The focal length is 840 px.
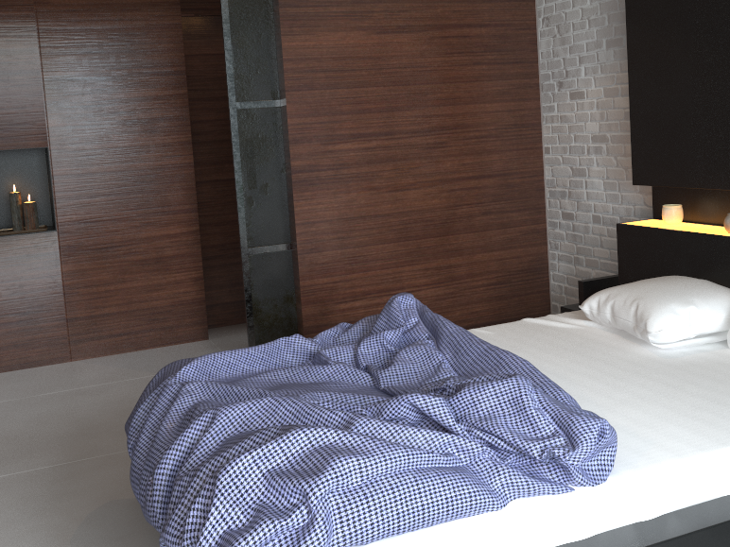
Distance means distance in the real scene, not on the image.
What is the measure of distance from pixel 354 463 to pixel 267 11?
2933 millimetres

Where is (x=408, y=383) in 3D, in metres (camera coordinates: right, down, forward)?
(0.13, 0.33, 2.55)

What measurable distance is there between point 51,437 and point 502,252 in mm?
2522

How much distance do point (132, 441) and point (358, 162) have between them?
7.13 feet

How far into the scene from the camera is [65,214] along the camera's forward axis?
493cm

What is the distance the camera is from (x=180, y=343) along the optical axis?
5.32 metres

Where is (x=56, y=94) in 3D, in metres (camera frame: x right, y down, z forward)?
(-1.82, -1.05, 4.81)

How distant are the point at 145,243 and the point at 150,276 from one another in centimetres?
21

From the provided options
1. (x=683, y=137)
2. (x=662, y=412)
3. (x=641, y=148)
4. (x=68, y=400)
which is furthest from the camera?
(x=68, y=400)

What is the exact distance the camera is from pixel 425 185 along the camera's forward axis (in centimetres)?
448

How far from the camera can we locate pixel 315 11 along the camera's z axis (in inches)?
162

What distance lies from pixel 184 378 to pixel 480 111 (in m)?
2.60

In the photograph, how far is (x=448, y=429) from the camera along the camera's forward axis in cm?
199

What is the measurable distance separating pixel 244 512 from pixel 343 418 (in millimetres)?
345

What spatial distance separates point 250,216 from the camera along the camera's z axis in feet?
13.8

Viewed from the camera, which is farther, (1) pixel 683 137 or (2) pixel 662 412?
(1) pixel 683 137

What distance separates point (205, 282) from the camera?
5628 mm

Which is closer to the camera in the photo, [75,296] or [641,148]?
[641,148]

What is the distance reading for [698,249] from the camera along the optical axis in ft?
11.2

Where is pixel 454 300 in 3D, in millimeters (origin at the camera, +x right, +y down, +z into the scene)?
(491, 148, 4648)

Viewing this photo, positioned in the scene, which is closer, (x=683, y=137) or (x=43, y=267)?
(x=683, y=137)

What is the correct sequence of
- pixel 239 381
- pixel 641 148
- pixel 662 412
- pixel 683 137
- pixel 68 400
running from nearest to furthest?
pixel 662 412
pixel 239 381
pixel 683 137
pixel 641 148
pixel 68 400

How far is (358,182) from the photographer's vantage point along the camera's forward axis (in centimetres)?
433
